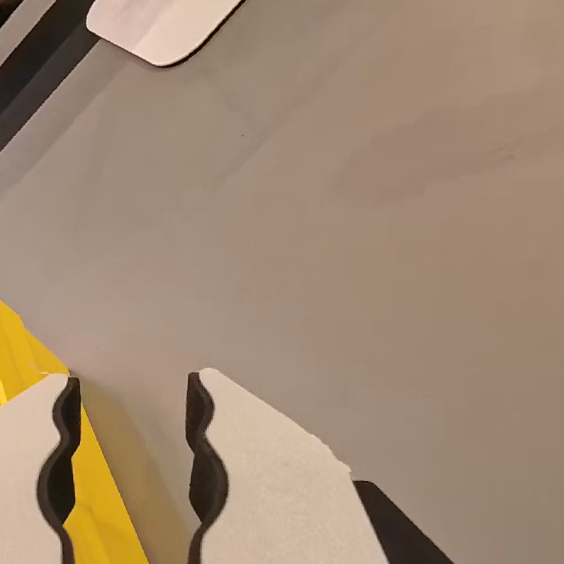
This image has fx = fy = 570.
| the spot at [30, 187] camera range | 46.1 cm |
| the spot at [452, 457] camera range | 24.4 cm |
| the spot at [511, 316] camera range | 27.2 cm |
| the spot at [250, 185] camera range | 37.0 cm |
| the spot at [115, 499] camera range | 26.1 cm |
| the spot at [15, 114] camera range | 52.9 cm |
